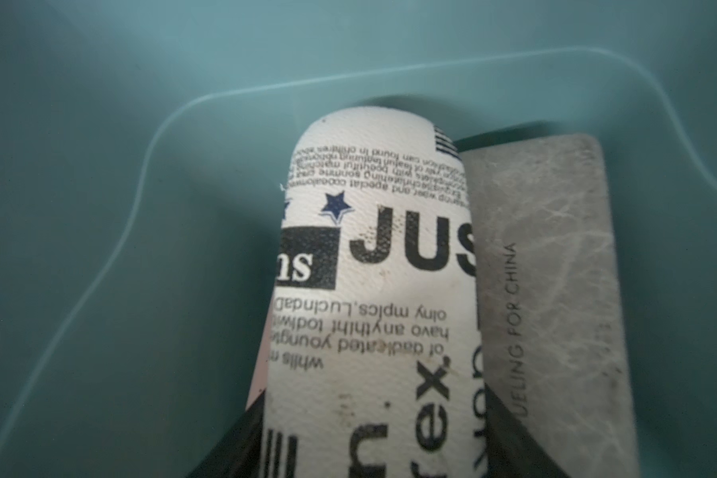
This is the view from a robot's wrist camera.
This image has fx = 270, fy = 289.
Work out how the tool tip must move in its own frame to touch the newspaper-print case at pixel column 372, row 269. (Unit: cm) It's 0.2 centimetres to the left, 5.1 centimetres up and 0.5 centimetres back.
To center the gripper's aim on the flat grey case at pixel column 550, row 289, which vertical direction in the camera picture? Go up.
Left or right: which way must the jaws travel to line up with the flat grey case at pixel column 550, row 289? Confirmed: right.
